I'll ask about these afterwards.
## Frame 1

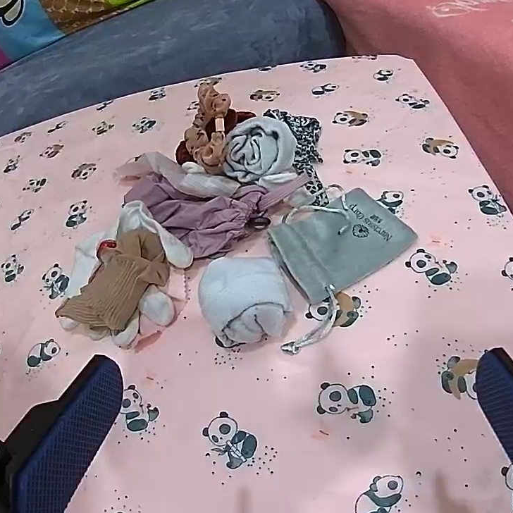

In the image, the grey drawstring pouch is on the right.
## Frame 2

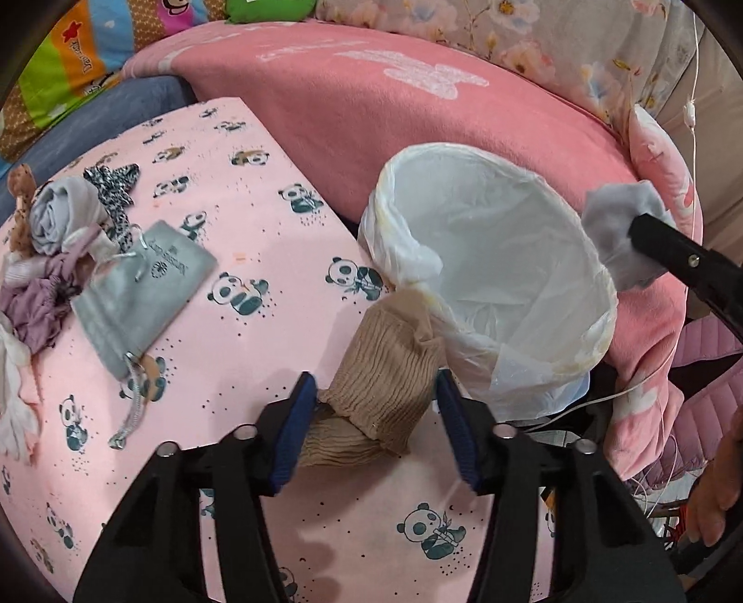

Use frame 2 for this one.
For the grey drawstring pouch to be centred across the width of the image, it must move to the right.
